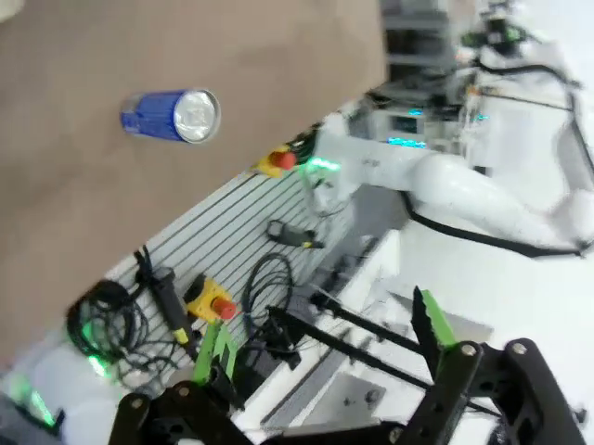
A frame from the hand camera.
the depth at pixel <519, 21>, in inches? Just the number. 60.7
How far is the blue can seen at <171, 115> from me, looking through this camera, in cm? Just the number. 27.0
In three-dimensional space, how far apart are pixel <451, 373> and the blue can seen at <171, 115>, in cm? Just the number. 28.0
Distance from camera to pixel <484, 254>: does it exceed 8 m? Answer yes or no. No.
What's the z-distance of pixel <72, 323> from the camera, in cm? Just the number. 44.4
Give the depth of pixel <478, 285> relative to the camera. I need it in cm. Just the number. 307.5
